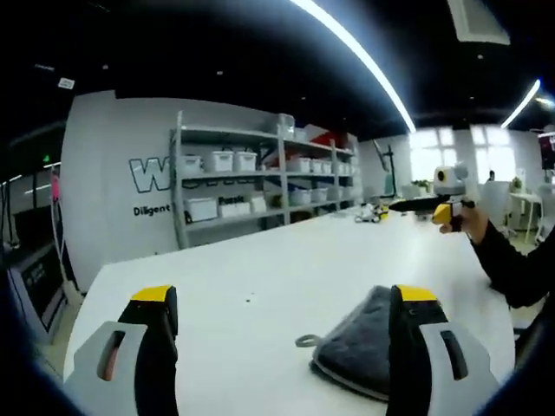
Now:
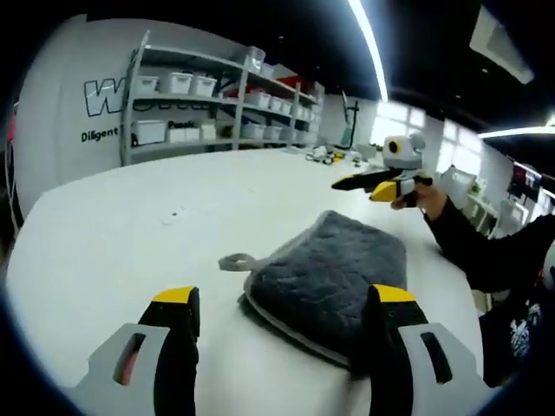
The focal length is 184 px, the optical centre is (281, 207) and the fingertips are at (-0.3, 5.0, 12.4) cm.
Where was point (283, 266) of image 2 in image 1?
[340, 340]
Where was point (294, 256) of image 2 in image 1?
[347, 332]
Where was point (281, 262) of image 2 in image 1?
[338, 337]
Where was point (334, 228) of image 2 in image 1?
[379, 302]
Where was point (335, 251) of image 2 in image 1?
[379, 321]
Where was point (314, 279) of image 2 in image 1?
[362, 346]
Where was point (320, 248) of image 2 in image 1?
[367, 322]
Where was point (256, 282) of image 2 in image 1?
[321, 352]
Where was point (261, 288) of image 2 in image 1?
[325, 355]
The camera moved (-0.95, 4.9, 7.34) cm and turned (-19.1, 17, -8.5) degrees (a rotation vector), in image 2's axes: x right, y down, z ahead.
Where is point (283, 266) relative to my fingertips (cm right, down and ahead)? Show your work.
Same point in image 1: (340, 340)
Lens distortion: too large to triangulate
Depth ≈ 15.6 cm
Right of the camera ≈ 0.2 cm
Down from the camera ≈ 5.2 cm
Offset = (right, down, depth) − fingertips = (0.2, 5.2, 15.6) − (-0.3, 5.0, 12.4) = (0.5, 0.2, 3.2) cm
Between the fingers? no
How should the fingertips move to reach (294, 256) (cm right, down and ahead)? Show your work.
Same point in image 1: (347, 332)
Lens distortion: too large to triangulate
Depth ≈ 17.2 cm
Right of the camera ≈ 1.3 cm
Down from the camera ≈ 4.8 cm
Offset = (right, down, depth) − fingertips = (1.3, 4.8, 17.2) − (-0.3, 5.0, 12.4) = (1.6, -0.2, 4.8) cm
Between the fingers? no
